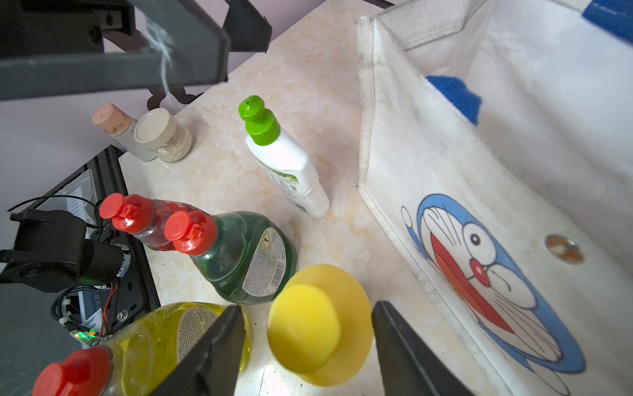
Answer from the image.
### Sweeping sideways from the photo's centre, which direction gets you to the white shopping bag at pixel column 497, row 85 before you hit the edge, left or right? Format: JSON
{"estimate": "right"}

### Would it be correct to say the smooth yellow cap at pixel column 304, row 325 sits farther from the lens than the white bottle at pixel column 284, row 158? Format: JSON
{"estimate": "no"}

